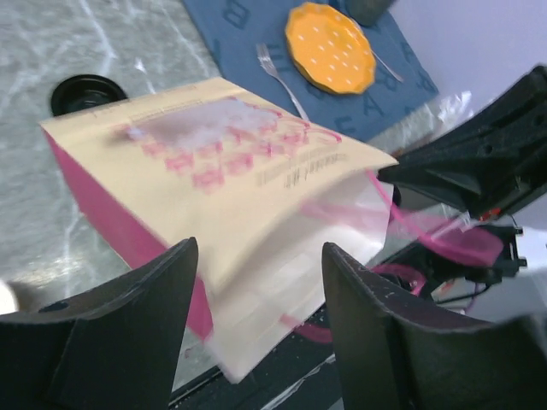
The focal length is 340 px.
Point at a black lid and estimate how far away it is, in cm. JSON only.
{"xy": [79, 93], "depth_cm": 42.0}
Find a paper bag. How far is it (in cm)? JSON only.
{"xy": [203, 161], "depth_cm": 24.4}
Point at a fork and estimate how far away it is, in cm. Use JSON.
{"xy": [262, 53], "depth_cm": 56.9}
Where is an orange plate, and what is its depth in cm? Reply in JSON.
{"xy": [329, 49], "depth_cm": 63.7}
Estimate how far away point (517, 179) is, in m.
0.23
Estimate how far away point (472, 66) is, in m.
0.71
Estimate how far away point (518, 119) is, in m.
0.22
